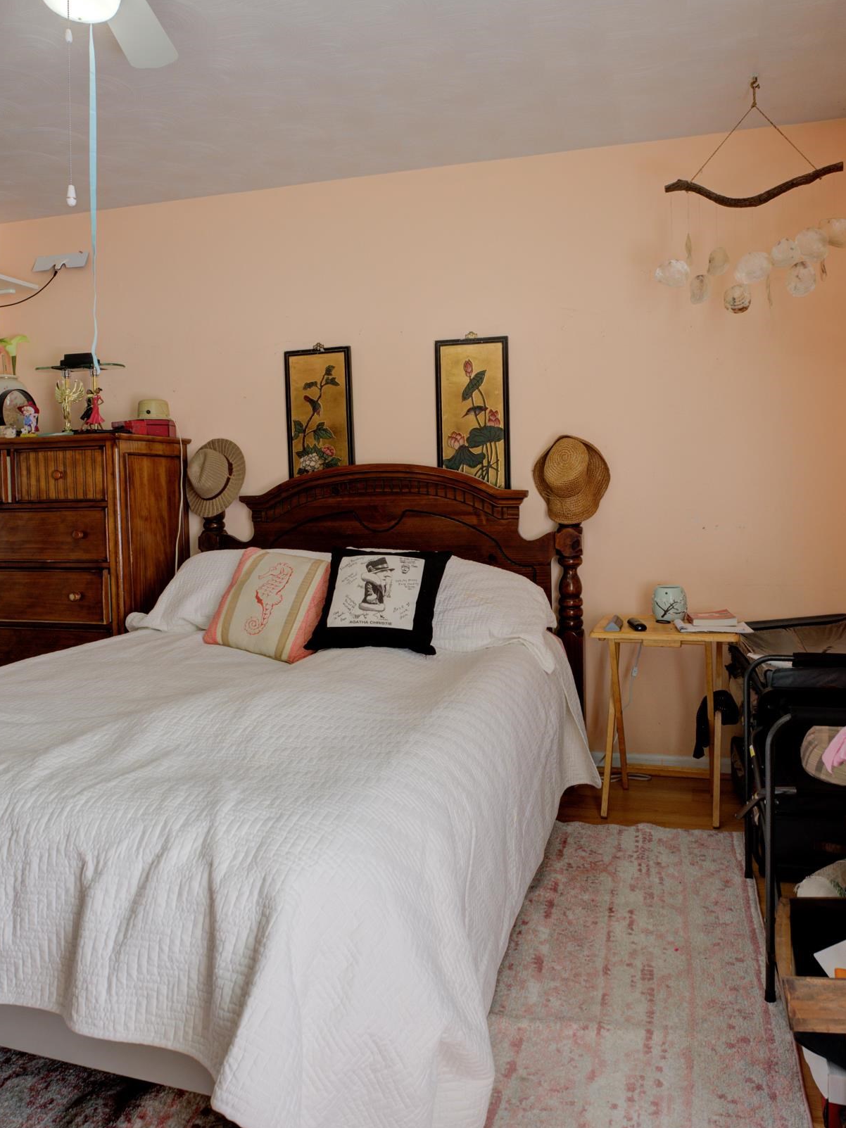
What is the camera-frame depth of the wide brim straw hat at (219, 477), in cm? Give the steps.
Edge pixels: (216, 438), (216, 515)
Physical size across the view ≈ 34.4 cm
Size in the image = 515 - 438 = 77 px
Focal length ≈ 840 px
Distance from the camera = focal length × physical size / size in the image = 840 × 34.4 / 77 = 375.3 cm
